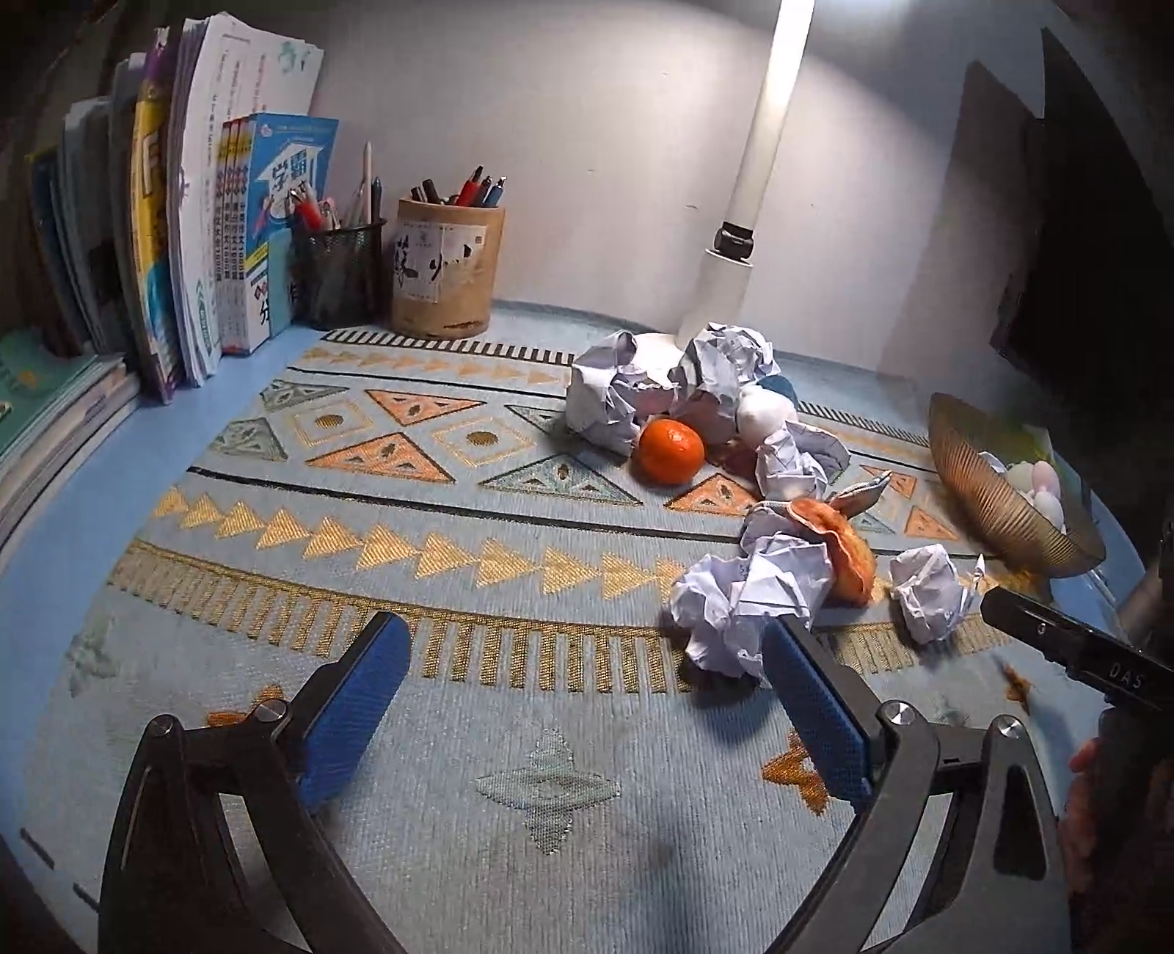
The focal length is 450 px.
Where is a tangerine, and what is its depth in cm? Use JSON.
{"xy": [671, 452], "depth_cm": 24.6}
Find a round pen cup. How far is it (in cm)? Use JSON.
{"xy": [447, 267], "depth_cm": 32.6}
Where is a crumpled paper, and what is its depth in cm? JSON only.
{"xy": [740, 594], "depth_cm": 14.8}
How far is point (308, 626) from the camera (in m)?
0.146
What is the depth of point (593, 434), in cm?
26.5
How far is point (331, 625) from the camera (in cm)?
14.9
